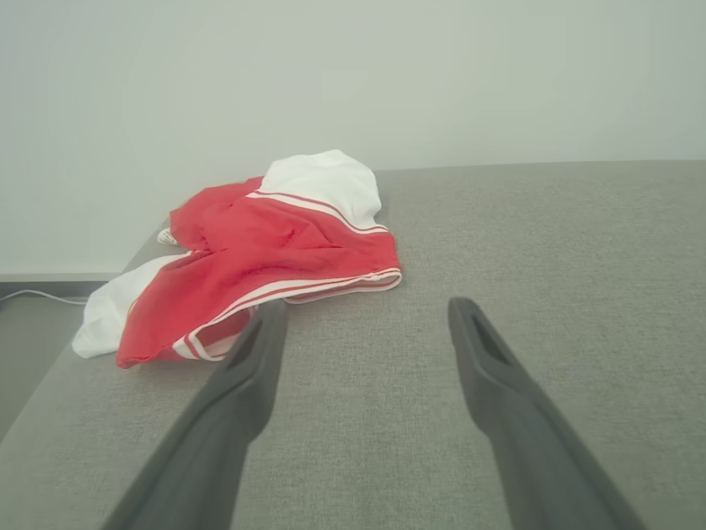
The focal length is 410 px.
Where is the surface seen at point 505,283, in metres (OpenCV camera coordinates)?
(0.119, 0.014, 0.313)

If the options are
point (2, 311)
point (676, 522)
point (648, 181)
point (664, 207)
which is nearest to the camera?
point (676, 522)

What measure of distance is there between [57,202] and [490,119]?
2.780ft

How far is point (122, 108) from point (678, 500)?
855mm

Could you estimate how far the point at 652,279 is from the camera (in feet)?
0.99

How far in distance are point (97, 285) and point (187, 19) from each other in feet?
2.12

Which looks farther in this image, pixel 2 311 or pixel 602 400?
pixel 2 311

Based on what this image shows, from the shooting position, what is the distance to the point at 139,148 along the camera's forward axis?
2.480 ft

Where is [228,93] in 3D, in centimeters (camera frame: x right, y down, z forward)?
(-20.1, -27.7, 68.4)

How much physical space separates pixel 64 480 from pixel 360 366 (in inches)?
7.32

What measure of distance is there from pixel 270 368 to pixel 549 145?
72.7cm

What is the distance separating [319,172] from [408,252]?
0.409ft

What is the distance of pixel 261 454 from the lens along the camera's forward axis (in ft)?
0.75

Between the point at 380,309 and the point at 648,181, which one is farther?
the point at 648,181

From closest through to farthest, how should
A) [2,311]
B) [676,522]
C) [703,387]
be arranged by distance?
[676,522], [703,387], [2,311]

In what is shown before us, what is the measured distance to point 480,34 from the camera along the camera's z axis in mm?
601

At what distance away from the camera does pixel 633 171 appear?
0.47m

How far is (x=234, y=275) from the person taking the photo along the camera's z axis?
28.0 centimetres

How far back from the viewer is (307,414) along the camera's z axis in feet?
0.80

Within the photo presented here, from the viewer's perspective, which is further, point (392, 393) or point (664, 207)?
point (664, 207)

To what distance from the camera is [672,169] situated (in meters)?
0.47

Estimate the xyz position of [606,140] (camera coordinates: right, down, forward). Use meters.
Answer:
(0.425, -0.209, 0.666)

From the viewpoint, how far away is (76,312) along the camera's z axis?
0.97m
